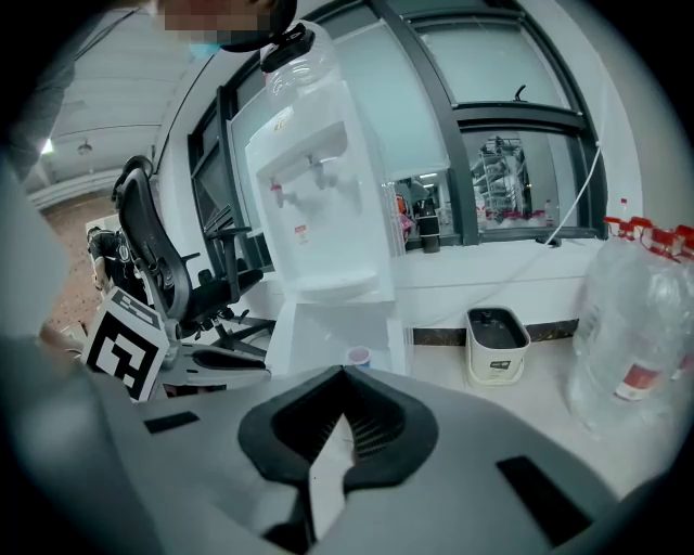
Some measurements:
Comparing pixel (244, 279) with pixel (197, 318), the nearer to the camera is pixel (197, 318).
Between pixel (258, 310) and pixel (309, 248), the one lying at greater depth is pixel (258, 310).
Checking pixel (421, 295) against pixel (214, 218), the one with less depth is pixel (421, 295).
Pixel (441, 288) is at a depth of 22 inches.
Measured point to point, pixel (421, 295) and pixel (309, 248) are 18 inches apart.
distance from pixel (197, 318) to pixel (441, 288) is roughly 39 inches
